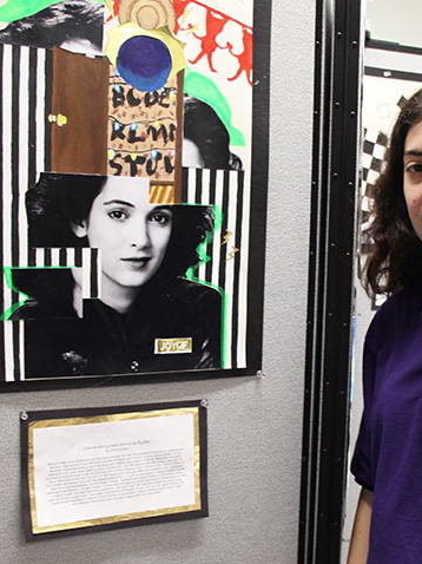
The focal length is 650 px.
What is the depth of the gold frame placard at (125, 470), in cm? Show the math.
Edges: (20, 470), (207, 470)
Physical size ≈ 27.4 cm
Size in the image = 207 - 20 = 187 px
Distance from the camera = focal length × physical size / size in the image = 650 × 27.4 / 187 = 95.2 cm
